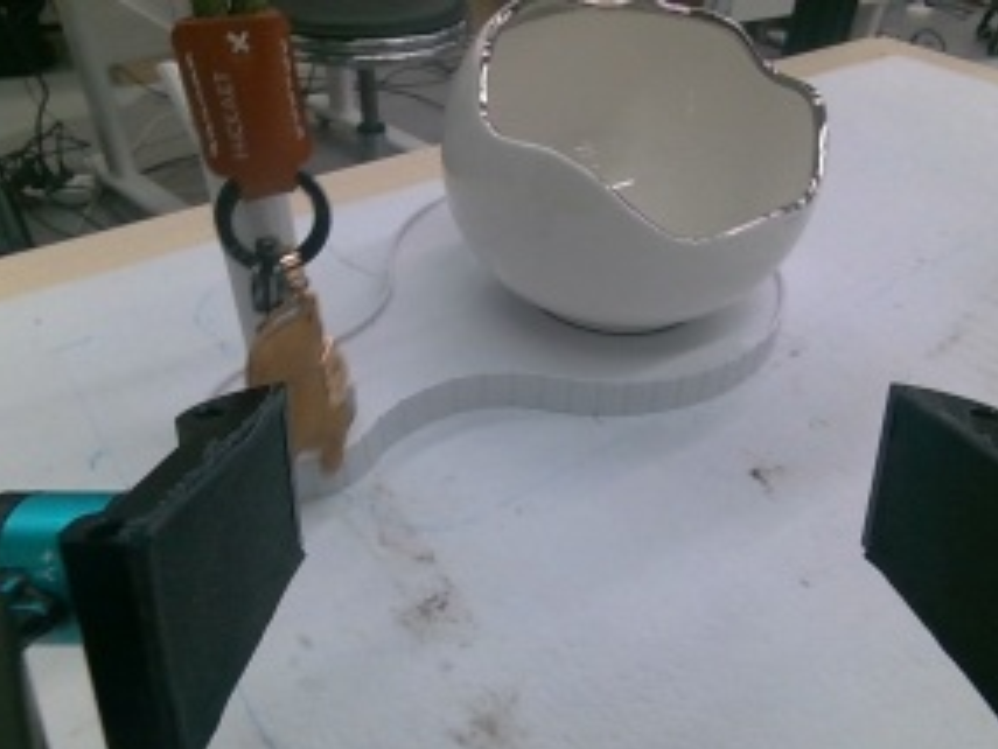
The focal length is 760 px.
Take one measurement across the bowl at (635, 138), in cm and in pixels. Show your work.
Real size ≈ 13.2 cm
Edge pixels: (442, 166), (821, 166)
Apparent size = 821 - 442 = 379 px
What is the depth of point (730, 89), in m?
0.300
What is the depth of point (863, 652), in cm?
20.9
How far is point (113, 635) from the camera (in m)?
0.067
